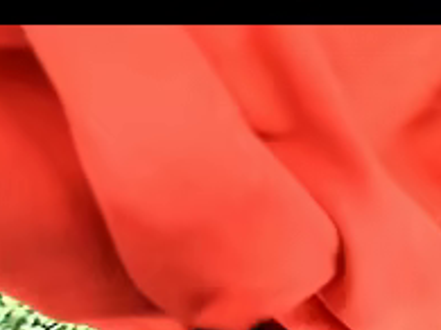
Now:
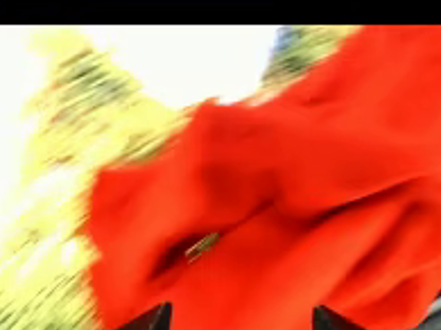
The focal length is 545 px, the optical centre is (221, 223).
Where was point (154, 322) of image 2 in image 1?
on the gripper
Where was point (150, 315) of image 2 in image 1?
on the gripper
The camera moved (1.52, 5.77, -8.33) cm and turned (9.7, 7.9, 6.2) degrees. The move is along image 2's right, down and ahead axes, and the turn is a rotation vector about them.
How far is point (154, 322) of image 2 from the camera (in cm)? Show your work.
Same point in image 1: it moves with the camera, so can't triangulate
Estimated depth ≈ 13.8 cm
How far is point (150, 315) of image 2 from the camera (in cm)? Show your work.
Same point in image 1: it moves with the camera, so can't triangulate
Estimated depth ≈ 14.4 cm
